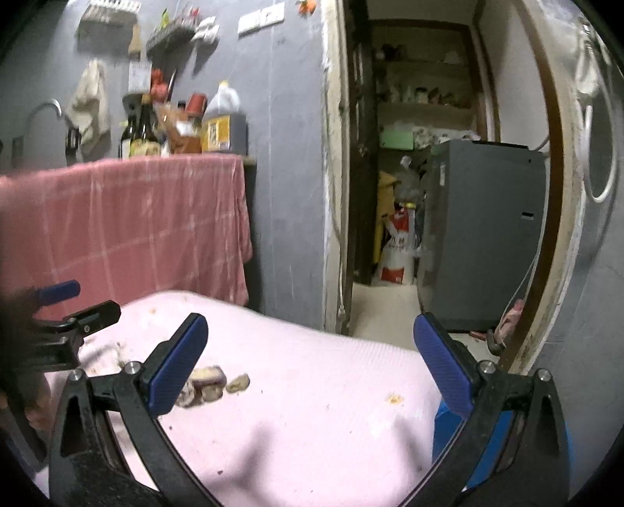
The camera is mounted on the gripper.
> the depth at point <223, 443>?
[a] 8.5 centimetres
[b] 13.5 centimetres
b
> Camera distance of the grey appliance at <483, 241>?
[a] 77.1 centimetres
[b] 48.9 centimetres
a
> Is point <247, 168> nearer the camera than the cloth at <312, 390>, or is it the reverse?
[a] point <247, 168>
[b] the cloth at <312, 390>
b
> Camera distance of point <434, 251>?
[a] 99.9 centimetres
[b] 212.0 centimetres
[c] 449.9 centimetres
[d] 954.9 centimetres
a
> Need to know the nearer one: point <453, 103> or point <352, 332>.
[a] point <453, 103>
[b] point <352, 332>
b
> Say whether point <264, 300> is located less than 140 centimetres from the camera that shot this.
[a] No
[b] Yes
b
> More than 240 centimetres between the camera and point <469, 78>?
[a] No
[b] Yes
a
